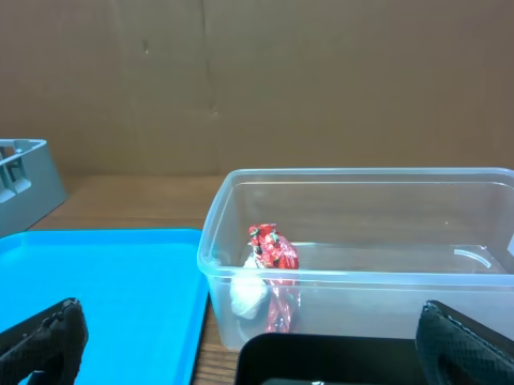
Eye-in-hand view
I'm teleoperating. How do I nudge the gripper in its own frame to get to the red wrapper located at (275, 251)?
2.5 cm to the right, 13.8 cm down, 23.3 cm forward
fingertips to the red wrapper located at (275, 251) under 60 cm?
yes
